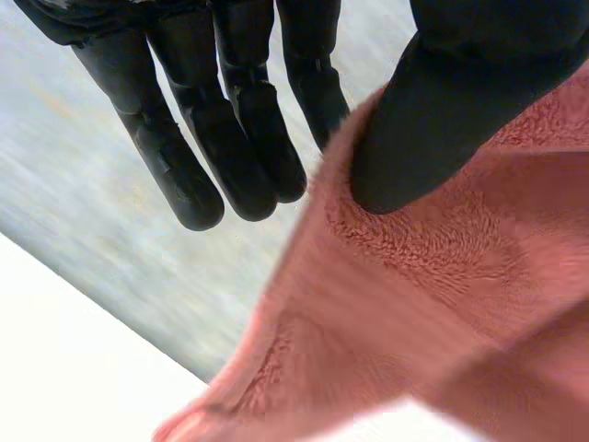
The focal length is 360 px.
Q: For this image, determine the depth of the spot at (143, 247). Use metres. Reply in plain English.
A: Its depth is about 0.635 meters.
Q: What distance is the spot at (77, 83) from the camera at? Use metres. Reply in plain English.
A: Roughly 0.592 meters from the viewpoint.
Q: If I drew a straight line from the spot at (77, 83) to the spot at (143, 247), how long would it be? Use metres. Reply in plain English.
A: Roughly 0.292 meters.
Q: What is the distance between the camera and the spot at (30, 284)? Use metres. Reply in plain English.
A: I'd estimate 0.597 meters.
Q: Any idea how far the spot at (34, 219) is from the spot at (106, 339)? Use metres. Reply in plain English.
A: I get 0.240 meters.
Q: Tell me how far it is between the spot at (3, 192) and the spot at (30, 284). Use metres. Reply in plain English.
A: About 0.161 meters, straight-line.
